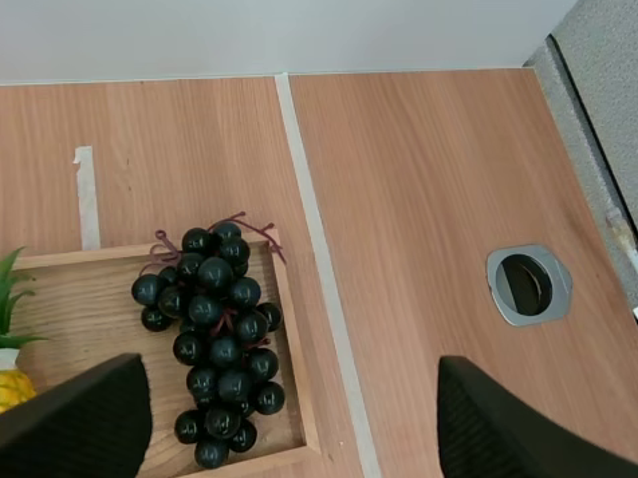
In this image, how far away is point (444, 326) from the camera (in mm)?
412

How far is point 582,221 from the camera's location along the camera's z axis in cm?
47.5

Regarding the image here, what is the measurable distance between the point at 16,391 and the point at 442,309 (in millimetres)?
294

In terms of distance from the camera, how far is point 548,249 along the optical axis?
0.457 m

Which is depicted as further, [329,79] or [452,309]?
[329,79]

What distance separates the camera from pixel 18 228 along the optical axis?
1.234 ft

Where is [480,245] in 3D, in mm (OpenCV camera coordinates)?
(141, 6, 444)

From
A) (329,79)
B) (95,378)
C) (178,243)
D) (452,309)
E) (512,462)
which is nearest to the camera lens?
(512,462)

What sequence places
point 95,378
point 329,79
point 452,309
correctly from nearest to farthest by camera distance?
1. point 95,378
2. point 452,309
3. point 329,79

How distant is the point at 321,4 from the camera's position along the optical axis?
0.396m

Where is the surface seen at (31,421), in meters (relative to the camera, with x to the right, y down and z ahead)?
(-0.044, 0.028, 0.082)

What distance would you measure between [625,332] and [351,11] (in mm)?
363

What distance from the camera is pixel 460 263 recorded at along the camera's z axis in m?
0.434

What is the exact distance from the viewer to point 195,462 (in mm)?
337

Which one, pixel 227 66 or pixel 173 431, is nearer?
pixel 173 431

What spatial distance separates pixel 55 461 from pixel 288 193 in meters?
0.350

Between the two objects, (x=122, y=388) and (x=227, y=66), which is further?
(x=227, y=66)

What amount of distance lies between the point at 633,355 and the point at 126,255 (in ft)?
1.387

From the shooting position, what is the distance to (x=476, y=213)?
45.5cm

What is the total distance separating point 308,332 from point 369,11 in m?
0.259

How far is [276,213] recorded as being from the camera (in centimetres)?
41.8

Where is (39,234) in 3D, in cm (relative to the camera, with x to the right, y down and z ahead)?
(-19.7, -0.3, 37.7)

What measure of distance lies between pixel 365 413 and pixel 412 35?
0.319 meters
